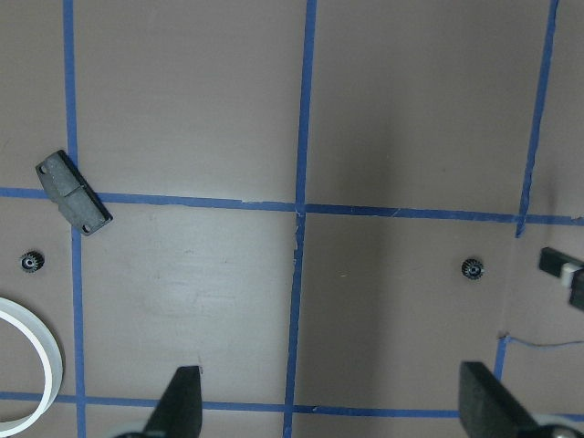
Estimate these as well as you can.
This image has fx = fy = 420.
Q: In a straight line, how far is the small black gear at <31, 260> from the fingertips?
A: approx 0.413m
